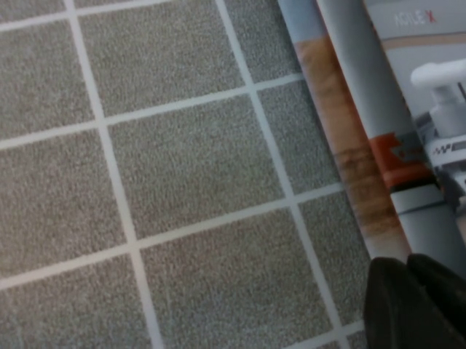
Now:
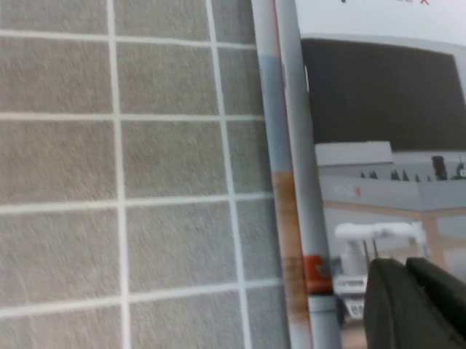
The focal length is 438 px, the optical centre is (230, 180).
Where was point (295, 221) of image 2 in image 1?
[347, 97]
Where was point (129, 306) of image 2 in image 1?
[141, 253]
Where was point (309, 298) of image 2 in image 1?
[392, 195]
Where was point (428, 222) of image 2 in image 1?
out of view
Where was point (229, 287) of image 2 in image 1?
[275, 206]
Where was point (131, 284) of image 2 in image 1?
[138, 226]
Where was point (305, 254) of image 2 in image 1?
[370, 137]
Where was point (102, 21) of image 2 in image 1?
out of view
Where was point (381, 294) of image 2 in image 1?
on the gripper
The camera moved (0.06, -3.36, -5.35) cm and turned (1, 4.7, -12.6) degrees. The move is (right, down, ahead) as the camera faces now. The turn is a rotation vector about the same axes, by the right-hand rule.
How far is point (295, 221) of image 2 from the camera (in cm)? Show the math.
In image 1: (347, 97)
Lens distortion: small
Without the rotation = (347, 97) rotated by (-1, -4.7, 12.6) degrees = (323, 129)
Shift in y = 129 - 221 = -92 px
Pixels from centre = 129 - 180 = -51 px
Depth = (focal length * move down - pixels from centre * move ahead) / shift = (438 * (-3.36) - (-51) * (-5.35)) / (-92) = (-1471.68 - 272.85) / (-92) = -1744.53 / (-92) = 19.0 cm
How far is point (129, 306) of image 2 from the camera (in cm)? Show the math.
In image 1: (141, 253)
Lens distortion: small
Without the rotation = (141, 253) rotated by (-1, -4.7, 12.6) degrees = (88, 237)
Shift in y = 237 - 306 = -69 px
Pixels from centre = 237 - 180 = 57 px
Depth = (focal length * move down - pixels from centre * move ahead) / shift = (438 * (-3.36) - 57 * (-5.35)) / (-69) = (-1471.68 - (-304.95)) / (-69) = -1166.73 / (-69) = 16.9 cm
